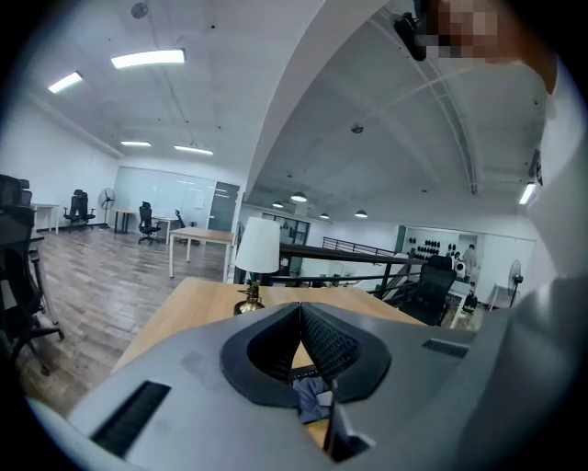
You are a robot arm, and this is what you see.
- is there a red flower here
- no
